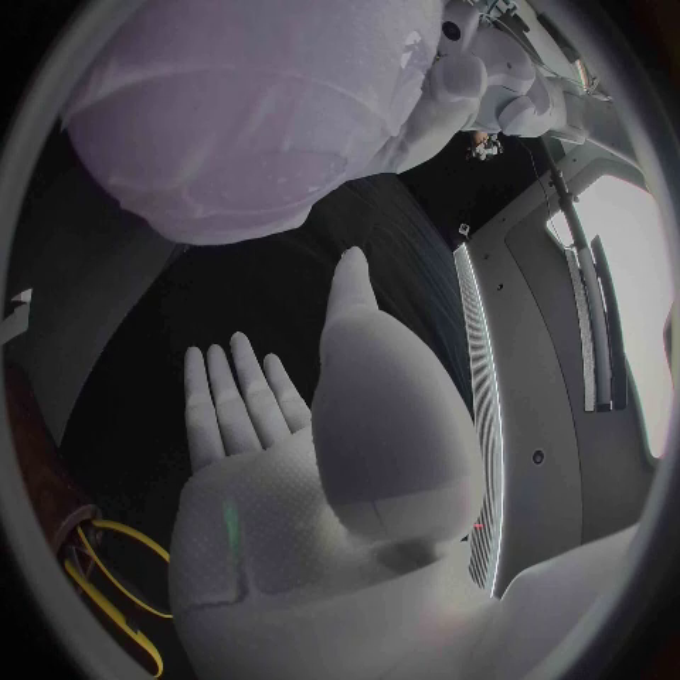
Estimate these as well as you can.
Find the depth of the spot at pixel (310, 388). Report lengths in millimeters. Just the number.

592

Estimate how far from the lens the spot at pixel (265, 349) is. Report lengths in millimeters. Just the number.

546

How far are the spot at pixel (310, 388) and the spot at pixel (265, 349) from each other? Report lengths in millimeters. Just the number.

172

